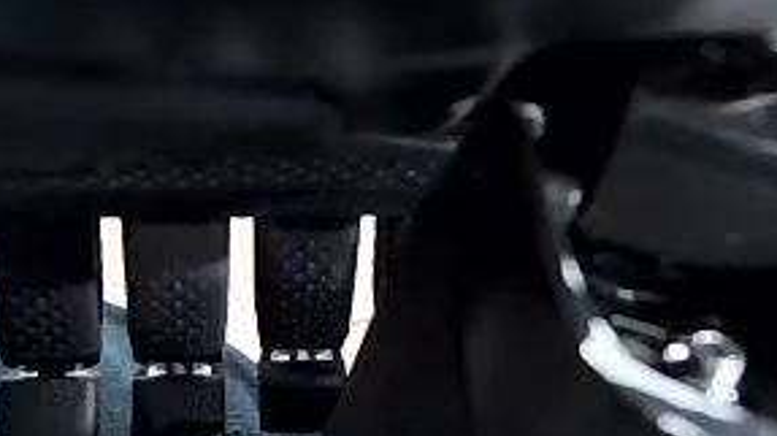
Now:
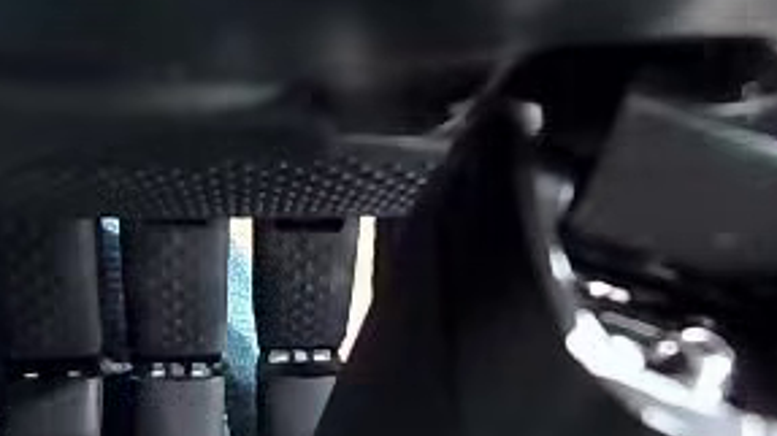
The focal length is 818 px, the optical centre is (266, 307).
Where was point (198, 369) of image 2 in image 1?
moved
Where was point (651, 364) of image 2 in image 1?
on the gripper
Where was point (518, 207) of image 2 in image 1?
on the gripper
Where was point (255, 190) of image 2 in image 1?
on the gripper
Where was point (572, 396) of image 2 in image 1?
on the gripper
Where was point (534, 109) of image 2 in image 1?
on the gripper
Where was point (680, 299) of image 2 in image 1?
on the gripper
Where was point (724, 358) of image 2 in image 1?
on the gripper
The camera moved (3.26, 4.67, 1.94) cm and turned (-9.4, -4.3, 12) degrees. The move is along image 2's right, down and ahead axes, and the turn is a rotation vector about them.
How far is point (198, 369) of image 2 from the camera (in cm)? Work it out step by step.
Match in image 1: it moved, so can't triangulate
Estimated depth ≈ 12.0 cm
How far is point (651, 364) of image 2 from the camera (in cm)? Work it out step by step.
Match in image 1: it moves with the camera, so can't triangulate
Estimated depth ≈ 6.6 cm
